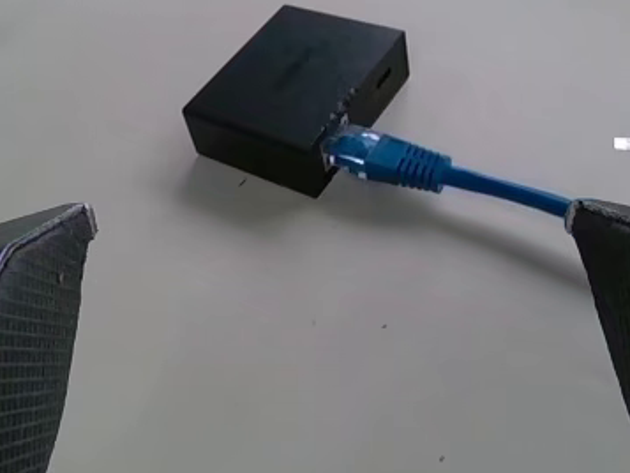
What's the range from the camera to point [375, 258]?
1) 187 mm
2) 1335 mm
3) 693 mm
4) 360 mm
Answer:
1
Looking at this photo, what's the depth of point [585, 256]?
1) 100 mm
2) 49 mm
Answer:
1
From point [13, 412], how far is point [307, 157]?
1) 258 mm
2) 35 mm
3) 68 mm
4) 132 mm
Answer:
4
I want to know how far point [13, 412] is from the camera.
1) 41 mm
2) 70 mm
3) 205 mm
4) 120 mm
Answer:
2
